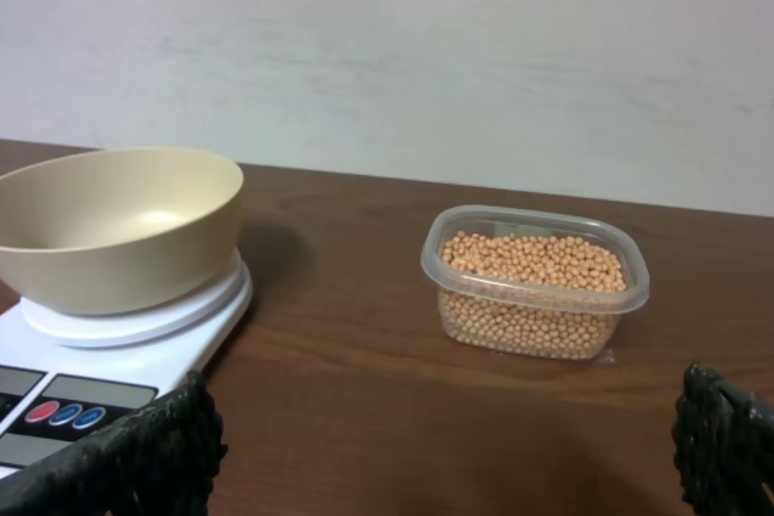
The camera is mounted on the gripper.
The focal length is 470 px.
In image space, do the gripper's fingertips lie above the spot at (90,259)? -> Nope.
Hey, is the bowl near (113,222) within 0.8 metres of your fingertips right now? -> Yep.
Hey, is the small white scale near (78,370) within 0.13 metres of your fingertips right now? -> Nope.
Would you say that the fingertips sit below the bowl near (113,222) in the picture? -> Yep.
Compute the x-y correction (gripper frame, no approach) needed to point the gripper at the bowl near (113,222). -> Left: 0.271 metres, then down: 0.063 metres.
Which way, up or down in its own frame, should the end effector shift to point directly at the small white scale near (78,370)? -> Down.
